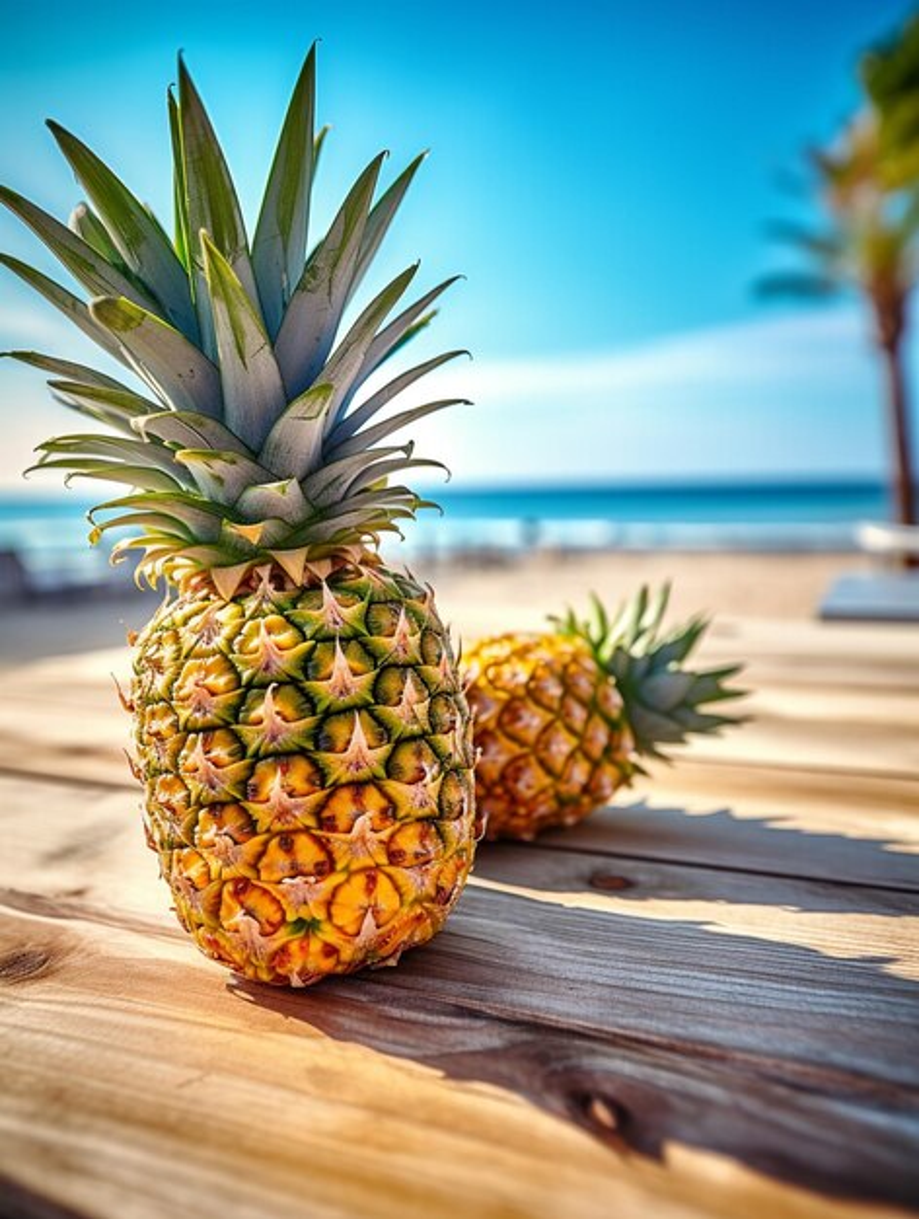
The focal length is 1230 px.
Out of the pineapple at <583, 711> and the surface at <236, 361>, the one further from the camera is the pineapple at <583, 711>.
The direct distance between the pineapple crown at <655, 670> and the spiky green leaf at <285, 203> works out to 13.5 inches.
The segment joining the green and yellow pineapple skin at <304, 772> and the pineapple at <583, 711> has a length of 8.4 inches.
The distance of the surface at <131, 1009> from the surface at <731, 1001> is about 9.1 inches.
